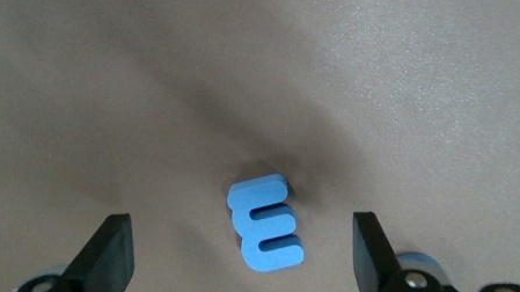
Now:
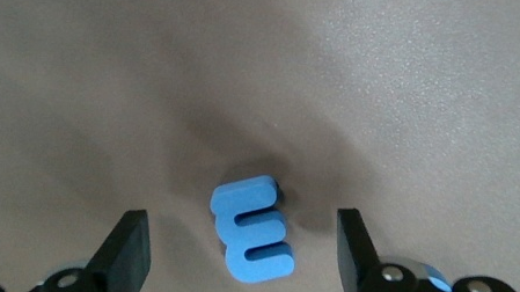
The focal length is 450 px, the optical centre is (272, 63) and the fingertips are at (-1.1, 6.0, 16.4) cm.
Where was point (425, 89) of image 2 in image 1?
[421, 94]
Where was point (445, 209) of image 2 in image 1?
[440, 203]
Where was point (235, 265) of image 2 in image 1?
[250, 256]
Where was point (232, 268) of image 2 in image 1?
[247, 258]
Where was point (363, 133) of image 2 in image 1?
[365, 135]
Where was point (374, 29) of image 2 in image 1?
[375, 40]
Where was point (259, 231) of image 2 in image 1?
[272, 224]
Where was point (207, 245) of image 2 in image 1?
[224, 236]
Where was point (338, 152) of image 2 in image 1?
[343, 152]
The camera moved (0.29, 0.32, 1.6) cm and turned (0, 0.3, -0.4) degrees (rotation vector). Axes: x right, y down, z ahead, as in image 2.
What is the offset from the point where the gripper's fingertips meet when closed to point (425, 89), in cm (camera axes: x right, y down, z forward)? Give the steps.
Same point in image 1: (421, 94)
Lens distortion: small
With the camera's turn undone = (421, 94) rotated by (0, -0.3, 0.4) degrees = (418, 95)
Parallax in x = 418 - 425 = -7 px, too small to triangulate
Depth ≈ 15.4 cm
Right of the camera = (x - centre x) × depth / focal length = (425 - 272) × 15.4 / 450 = 5.2 cm
Down from the camera = (y - centre y) × depth / focal length = (89 - 63) × 15.4 / 450 = 0.9 cm
Offset = (right, down, depth) - fingertips = (5.2, 0.9, 15.4) - (-1.1, 6.0, 16.4) = (6.3, -5.1, -1.0) cm
If I closed now, would that point be between the fingertips? no
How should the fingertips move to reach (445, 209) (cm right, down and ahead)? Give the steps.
Same point in image 1: (440, 203)
Lens distortion: small
With the camera's turn undone = (440, 203) rotated by (0, -0.3, 0.4) degrees = (436, 204)
Parallax in x = 436 - 445 = -9 px, too small to triangulate
Depth ≈ 15.9 cm
Right of the camera = (x - centre x) × depth / focal length = (445 - 272) × 15.9 / 450 = 6.1 cm
Down from the camera = (y - centre y) × depth / focal length = (209 - 63) × 15.9 / 450 = 5.2 cm
Offset = (right, down, depth) - fingertips = (6.1, 5.2, 15.9) - (-1.1, 6.0, 16.4) = (7.2, -0.8, -0.5) cm
If I closed now, would that point be between the fingertips? no
